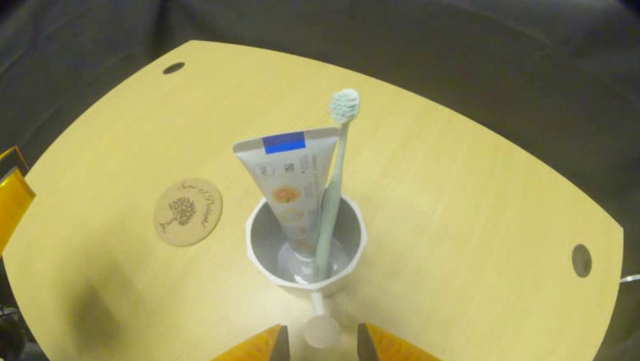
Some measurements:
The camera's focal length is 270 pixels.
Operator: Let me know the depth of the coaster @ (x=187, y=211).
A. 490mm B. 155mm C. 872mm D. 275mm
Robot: D
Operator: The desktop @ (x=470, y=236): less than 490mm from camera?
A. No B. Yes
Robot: B
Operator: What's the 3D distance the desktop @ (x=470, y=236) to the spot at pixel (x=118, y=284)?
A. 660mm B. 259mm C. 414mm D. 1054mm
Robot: C
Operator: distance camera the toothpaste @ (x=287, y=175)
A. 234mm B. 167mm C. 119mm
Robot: C
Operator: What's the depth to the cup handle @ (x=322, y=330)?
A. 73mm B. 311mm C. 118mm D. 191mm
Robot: C
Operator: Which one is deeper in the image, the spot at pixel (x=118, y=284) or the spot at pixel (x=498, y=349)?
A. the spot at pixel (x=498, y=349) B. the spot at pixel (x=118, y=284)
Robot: B
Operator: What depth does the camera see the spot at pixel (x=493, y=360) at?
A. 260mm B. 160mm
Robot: B
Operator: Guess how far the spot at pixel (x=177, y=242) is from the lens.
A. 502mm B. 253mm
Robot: B
